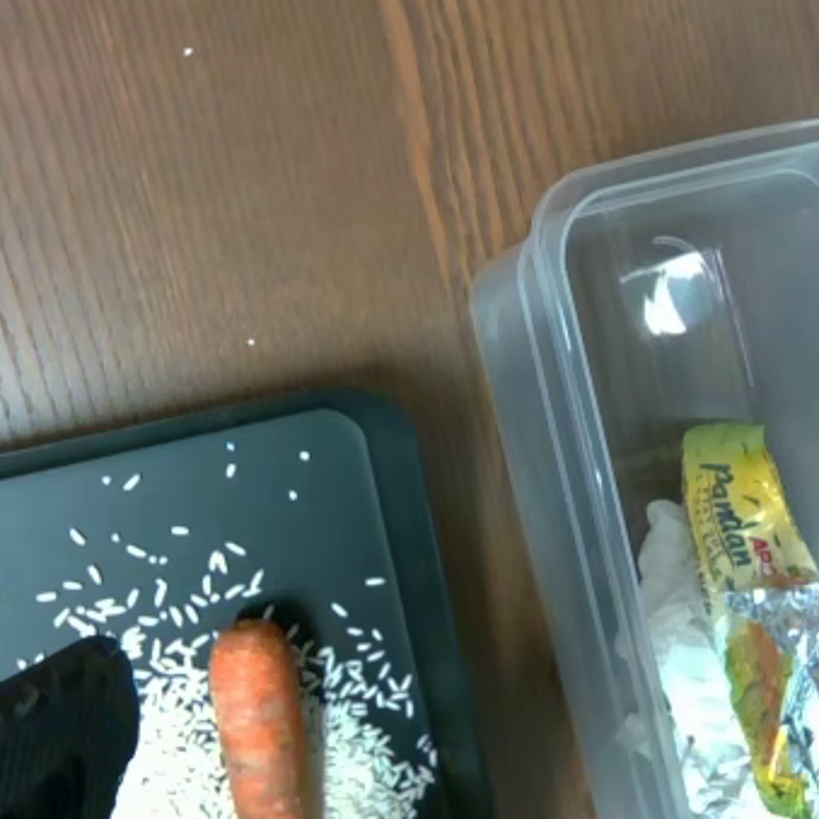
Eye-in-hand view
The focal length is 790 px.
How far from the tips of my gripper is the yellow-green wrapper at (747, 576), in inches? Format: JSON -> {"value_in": 9.2}
